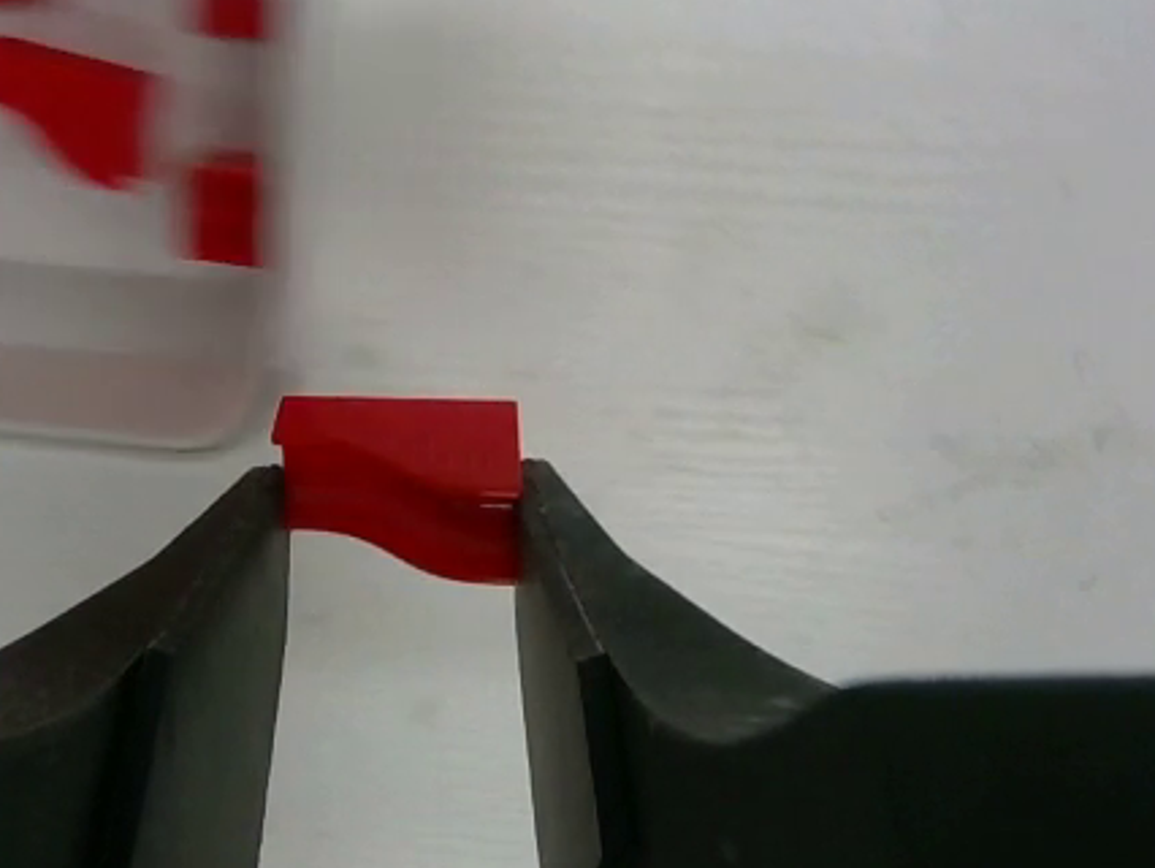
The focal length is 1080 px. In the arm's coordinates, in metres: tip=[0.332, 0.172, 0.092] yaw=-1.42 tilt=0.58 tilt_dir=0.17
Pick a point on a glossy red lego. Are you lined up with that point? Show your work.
Glossy red lego: pixel (416, 478)
Spot straight below the gripper: (404, 488)
Gap right in the picture ≈ 0.002 m
Gap up in the picture ≈ 0.006 m
Picture right, in the arm's axes = (cos(yaw), sin(yaw)) = (cos(-1.42), sin(-1.42)) = (0.150, -0.989)
Picture up, in the arm's axes = (-sin(yaw), cos(yaw)) = (0.989, 0.150)
Move = gap right × picture right + gap up × picture up = 0.002 × (0.150, -0.989) + 0.006 × (0.989, 0.150) = (0.006, -0.001) m
New position = tip + move = (0.332, 0.172) + (0.006, -0.001) = (0.338, 0.171) m
Distance to move = √(0.006² + (-0.001)²) = 0.006 m
Lined up (within 0.02 m)? 0.006 < 0.02, so yes
